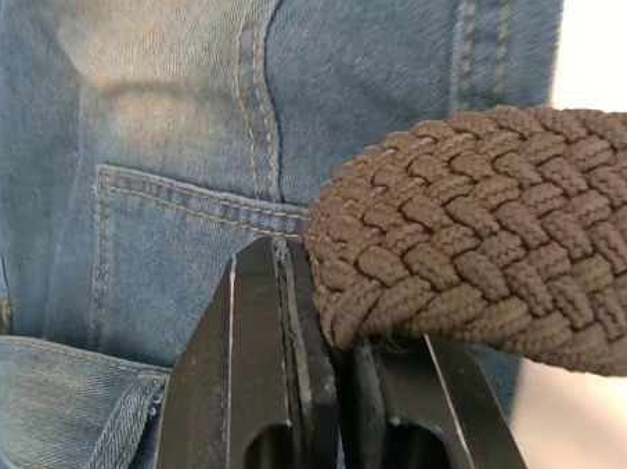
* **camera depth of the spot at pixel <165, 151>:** 17 centimeters
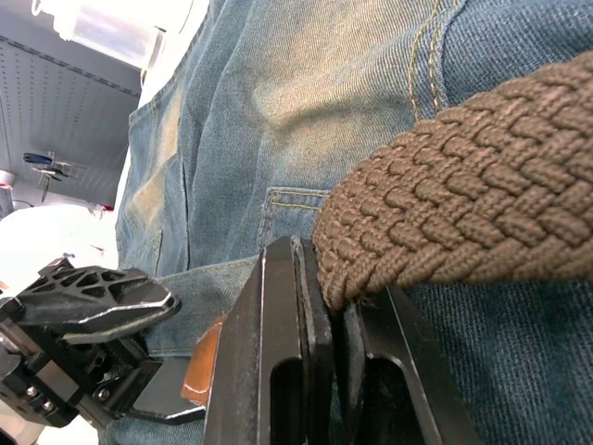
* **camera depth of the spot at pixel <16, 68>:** 75 centimeters
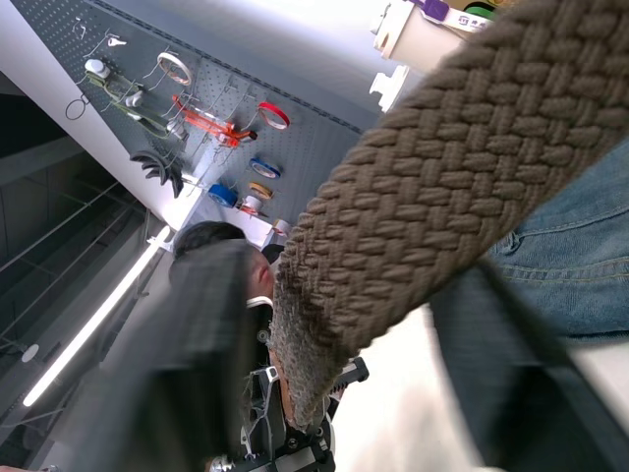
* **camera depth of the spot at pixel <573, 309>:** 22 centimeters
